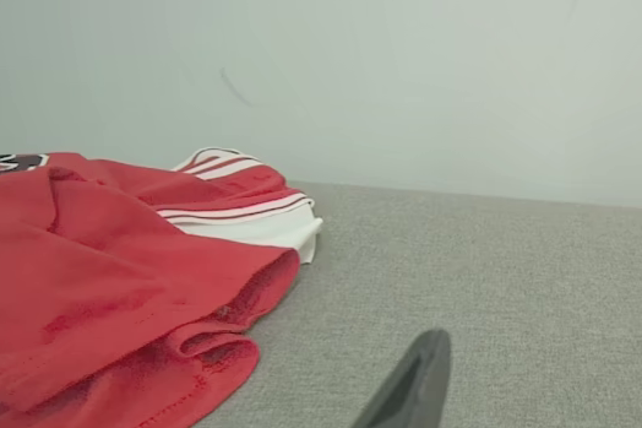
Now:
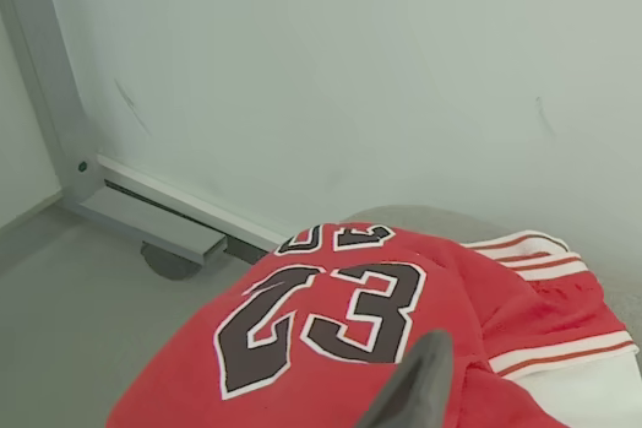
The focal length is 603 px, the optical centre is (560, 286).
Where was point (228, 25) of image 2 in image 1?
out of view
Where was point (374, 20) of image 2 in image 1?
[50, 57]
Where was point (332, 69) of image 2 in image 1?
[29, 119]
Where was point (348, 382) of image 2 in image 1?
out of view
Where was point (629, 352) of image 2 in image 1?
[304, 205]
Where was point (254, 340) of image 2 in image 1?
out of view
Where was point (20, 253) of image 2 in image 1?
out of view
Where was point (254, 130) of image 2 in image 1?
out of view
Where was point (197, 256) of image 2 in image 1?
out of view
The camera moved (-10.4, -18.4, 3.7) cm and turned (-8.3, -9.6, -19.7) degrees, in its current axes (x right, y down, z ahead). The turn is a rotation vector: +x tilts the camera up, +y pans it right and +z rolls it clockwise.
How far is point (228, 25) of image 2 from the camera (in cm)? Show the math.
Match in image 1: out of view, so can't triangulate
Depth ≈ 54.1 cm
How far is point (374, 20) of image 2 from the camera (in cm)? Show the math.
Match in image 1: (50, 57)
Lens distortion: too large to triangulate
Depth ≈ 49.8 cm
